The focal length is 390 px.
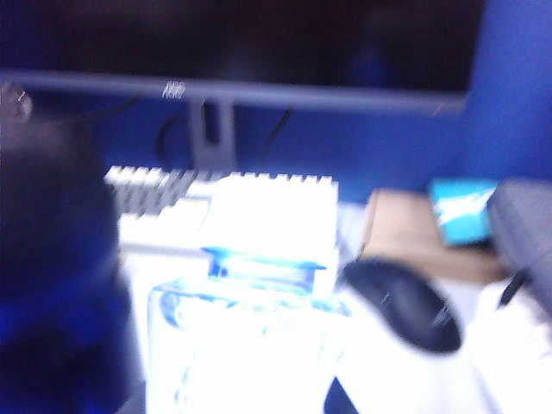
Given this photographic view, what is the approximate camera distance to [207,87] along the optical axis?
433 mm

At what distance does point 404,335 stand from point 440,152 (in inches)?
11.46

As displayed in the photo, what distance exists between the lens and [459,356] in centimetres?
31.1

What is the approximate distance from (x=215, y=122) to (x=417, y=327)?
0.384 m

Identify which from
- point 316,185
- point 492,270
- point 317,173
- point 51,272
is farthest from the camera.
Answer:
point 317,173

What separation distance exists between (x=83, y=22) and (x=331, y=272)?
384mm

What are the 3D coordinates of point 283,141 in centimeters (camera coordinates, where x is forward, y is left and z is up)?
(56.8, -0.3, 9.4)

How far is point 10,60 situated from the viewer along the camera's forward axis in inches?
18.85

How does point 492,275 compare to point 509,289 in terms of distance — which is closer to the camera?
point 509,289

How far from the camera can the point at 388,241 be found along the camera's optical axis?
42.7 cm

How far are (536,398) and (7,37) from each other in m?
0.619

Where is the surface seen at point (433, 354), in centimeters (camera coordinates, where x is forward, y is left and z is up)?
(31.3, -12.1, -11.8)

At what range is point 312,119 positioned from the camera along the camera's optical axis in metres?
0.543

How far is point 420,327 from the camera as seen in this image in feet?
1.028

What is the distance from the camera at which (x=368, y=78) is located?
0.391 meters

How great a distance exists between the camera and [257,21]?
39.3cm

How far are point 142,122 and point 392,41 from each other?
414mm

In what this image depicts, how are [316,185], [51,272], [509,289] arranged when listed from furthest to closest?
1. [316,185]
2. [509,289]
3. [51,272]

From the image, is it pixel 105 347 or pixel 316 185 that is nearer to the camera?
pixel 105 347

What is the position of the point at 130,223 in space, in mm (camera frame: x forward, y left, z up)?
(438, 167, -20)

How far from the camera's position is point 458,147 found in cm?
51.5

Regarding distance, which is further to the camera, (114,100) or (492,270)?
(114,100)

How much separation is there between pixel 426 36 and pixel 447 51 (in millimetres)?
24
